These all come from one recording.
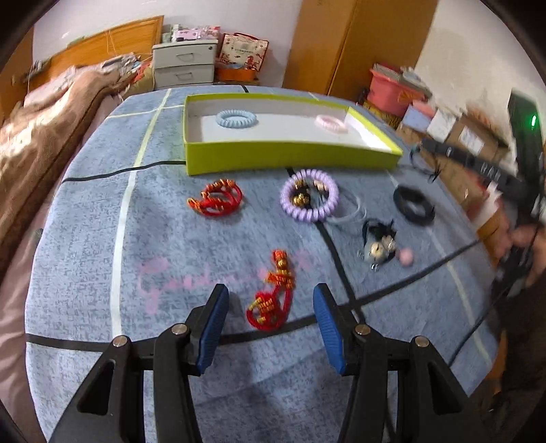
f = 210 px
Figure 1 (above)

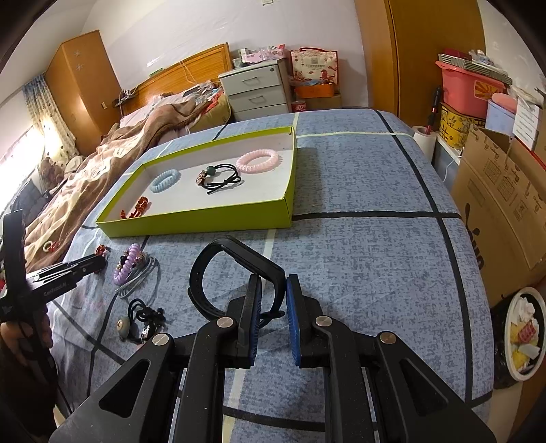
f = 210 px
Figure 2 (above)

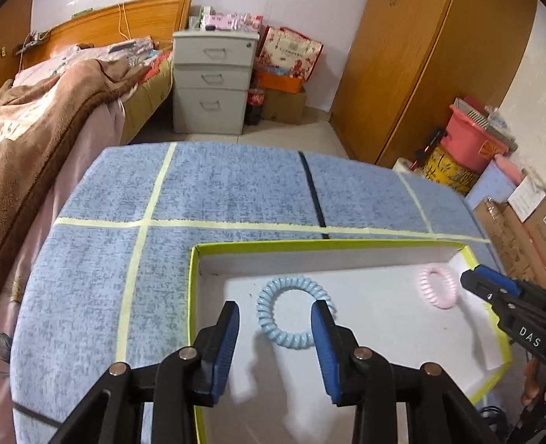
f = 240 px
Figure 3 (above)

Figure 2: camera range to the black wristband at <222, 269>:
16.9 centimeters
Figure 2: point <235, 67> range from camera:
131.1 centimeters
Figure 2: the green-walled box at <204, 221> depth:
18.5 centimeters
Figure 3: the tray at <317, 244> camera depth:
16.5 centimeters
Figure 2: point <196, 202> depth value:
23.7 centimeters
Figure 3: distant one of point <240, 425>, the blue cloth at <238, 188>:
The blue cloth at <238, 188>
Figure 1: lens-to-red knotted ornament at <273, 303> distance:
11.7 centimeters
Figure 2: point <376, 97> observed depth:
103.3 centimeters
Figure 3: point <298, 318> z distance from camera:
15.3 centimeters
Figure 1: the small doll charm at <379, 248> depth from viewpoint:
15.1 centimeters
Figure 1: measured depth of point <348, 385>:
9.6 centimeters
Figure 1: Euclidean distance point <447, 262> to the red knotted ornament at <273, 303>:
21.0 centimeters
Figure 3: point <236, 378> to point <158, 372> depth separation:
6.2 centimeters
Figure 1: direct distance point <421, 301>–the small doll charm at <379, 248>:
6.5 centimeters
